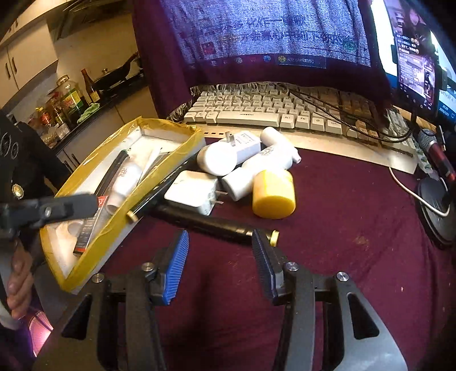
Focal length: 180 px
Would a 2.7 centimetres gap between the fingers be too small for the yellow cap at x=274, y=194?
Yes

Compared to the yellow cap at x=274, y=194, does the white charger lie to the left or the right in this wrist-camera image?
Left

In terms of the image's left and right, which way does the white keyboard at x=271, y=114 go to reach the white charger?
Left

